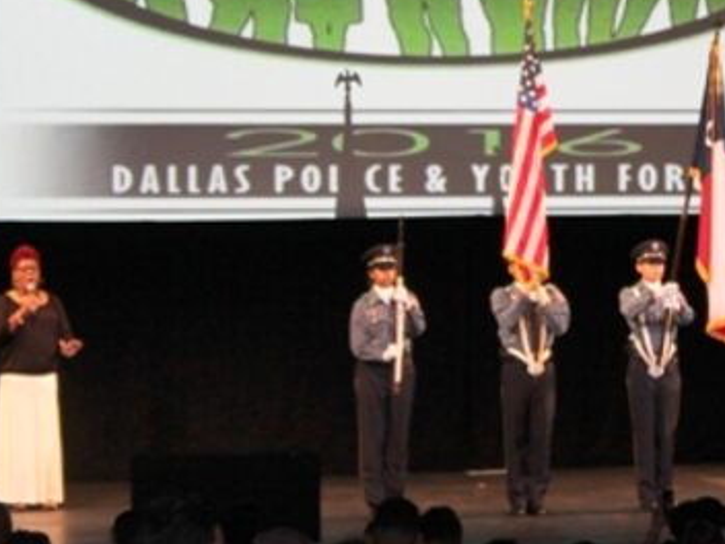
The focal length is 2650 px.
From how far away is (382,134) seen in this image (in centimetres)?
1519

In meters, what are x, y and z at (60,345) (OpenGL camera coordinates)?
(-1.57, -0.38, -13.98)

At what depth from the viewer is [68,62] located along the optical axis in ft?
49.3

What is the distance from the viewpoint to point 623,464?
1630cm

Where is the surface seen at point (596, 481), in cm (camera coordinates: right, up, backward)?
(137, -123, -1554)

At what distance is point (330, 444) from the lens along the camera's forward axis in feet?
52.4

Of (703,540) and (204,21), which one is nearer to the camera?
(703,540)

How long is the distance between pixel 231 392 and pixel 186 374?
0.95 feet

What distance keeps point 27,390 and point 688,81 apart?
4212 mm

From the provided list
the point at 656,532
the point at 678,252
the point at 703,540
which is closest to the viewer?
the point at 703,540

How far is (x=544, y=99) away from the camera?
46.5ft

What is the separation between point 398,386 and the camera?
1395cm

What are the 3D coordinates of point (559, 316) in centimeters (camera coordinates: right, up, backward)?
(104, -23, -1398)

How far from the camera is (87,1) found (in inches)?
592

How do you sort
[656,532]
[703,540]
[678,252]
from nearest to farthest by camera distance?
1. [703,540]
2. [656,532]
3. [678,252]

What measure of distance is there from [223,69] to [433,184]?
53.9 inches

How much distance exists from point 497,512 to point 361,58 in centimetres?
290

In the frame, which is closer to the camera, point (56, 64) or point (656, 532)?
point (656, 532)

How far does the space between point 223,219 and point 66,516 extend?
2281 mm

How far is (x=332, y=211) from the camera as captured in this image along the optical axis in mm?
15169

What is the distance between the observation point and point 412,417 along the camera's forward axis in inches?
632

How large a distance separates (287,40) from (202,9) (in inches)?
20.1
